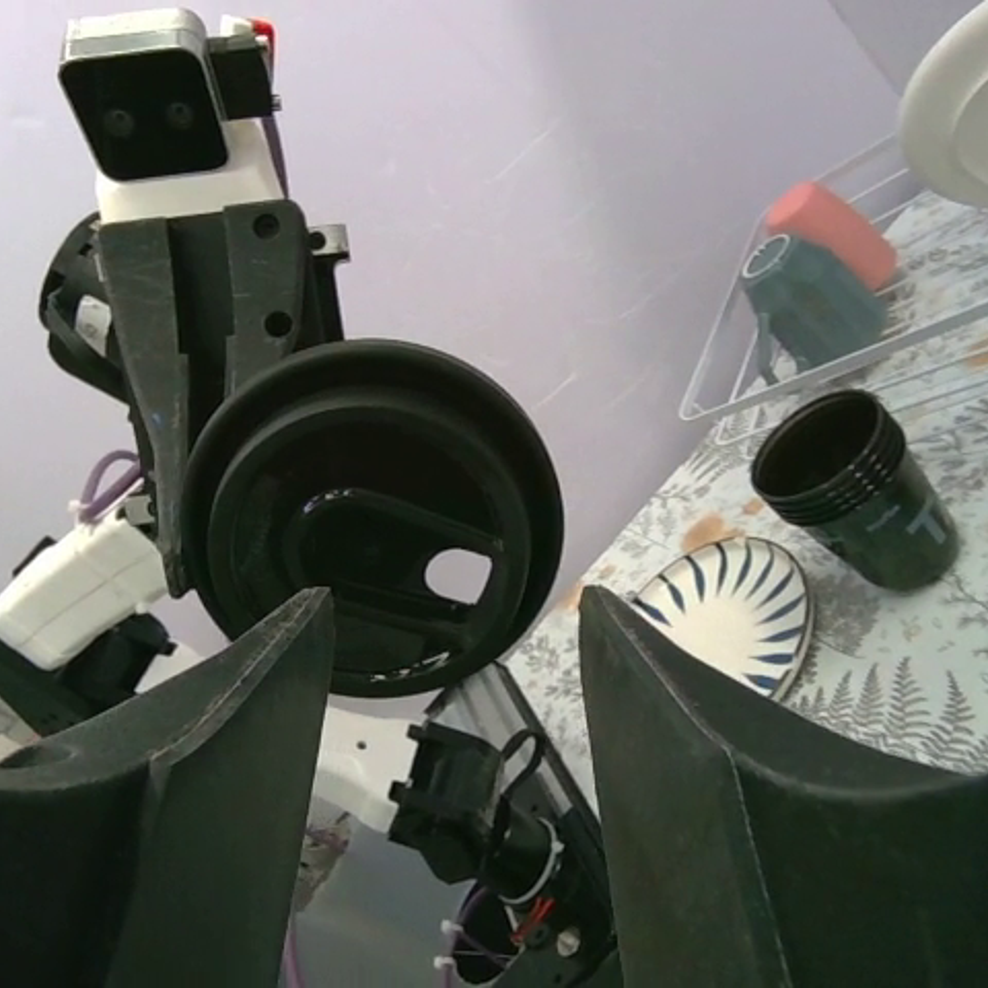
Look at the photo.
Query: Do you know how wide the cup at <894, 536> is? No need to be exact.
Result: 72 millimeters
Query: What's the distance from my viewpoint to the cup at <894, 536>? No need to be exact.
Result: 485 millimeters
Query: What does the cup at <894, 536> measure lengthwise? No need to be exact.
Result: 135 millimeters
